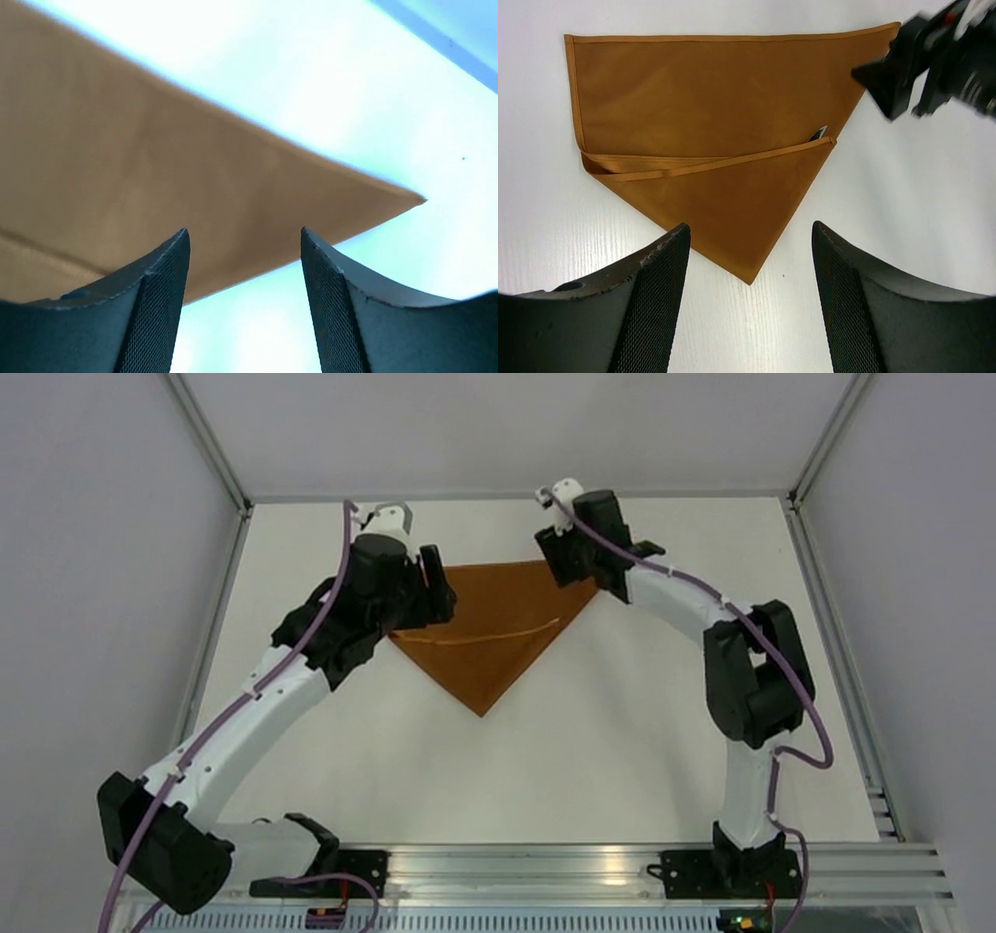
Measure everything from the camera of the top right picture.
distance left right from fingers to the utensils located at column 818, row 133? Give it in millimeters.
I need to move sideways to line up with the utensils located at column 818, row 133, and the move is 97mm to the right.
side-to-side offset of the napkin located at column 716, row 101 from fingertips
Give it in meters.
Compared with the fingertips, the napkin located at column 716, row 101 sits off to the side by 0.04m to the left.
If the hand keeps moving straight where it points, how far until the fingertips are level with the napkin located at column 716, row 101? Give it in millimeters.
The remaining forward travel before the fingers are even with the napkin located at column 716, row 101 is 252mm.
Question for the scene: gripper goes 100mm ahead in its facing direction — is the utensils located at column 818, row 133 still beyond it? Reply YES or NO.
YES.
